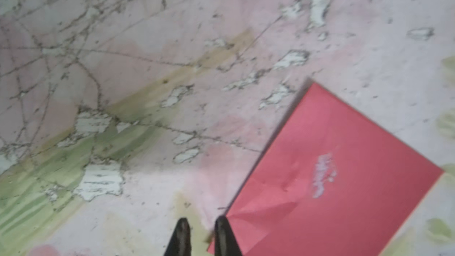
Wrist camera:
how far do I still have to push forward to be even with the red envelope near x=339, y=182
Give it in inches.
Looks like 1.8 inches.
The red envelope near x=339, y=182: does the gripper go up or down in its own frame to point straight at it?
It's down.
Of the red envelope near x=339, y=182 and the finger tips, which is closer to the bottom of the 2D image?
The finger tips are closer to the bottom edge than the red envelope near x=339, y=182.
